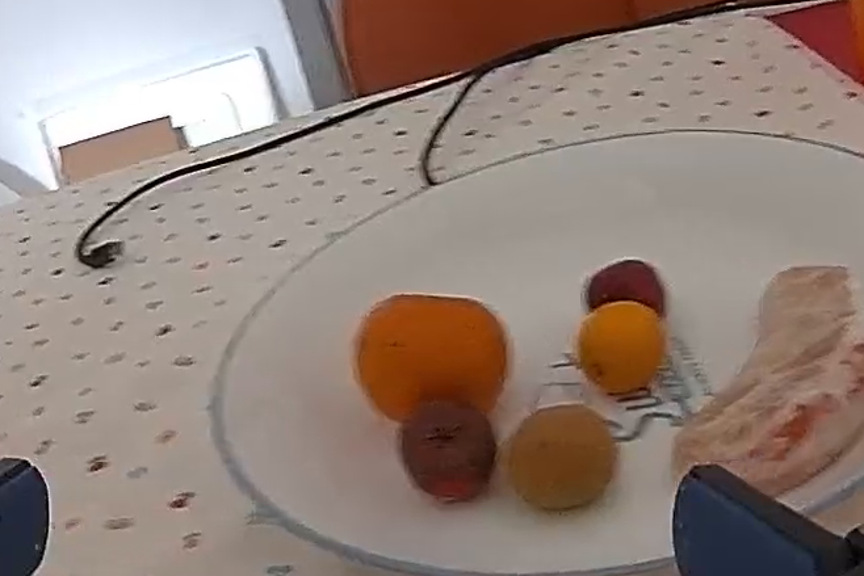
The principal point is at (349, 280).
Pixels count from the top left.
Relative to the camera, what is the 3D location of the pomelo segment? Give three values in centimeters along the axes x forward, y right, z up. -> (20.8, 9.9, -3.8)
